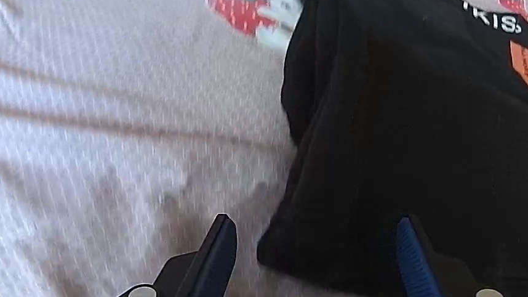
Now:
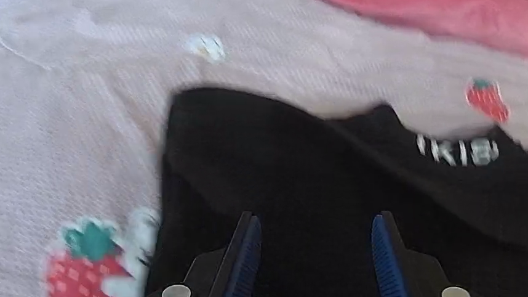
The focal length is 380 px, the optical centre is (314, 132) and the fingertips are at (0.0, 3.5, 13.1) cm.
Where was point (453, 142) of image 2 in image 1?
[489, 12]
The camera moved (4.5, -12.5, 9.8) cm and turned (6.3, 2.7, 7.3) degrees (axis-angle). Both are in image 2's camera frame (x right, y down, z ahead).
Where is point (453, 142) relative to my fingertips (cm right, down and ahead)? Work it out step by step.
In image 1: (489, 12)
Lens distortion: too large to triangulate
Estimated depth: about 31.5 cm
Right of the camera: about 12.2 cm
Down from the camera: about 0.8 cm
From the fingertips = (right, down, depth) - fingertips = (12.2, 0.8, 31.5) - (0.0, 3.5, 13.1) = (12.2, -2.7, 18.4) cm
Between the fingers? no
